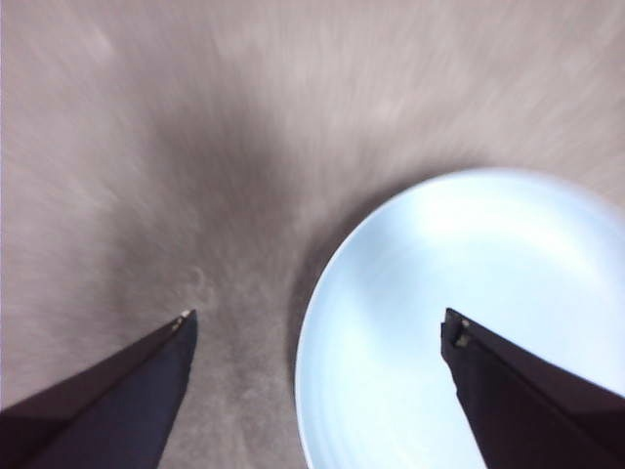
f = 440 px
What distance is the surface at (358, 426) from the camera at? 8.5 inches
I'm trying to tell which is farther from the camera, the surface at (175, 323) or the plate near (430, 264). The plate near (430, 264)
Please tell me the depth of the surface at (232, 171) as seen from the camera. 9.7 inches
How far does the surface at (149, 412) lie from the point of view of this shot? 4.0 inches
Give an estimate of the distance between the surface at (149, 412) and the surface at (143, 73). 8.3 inches
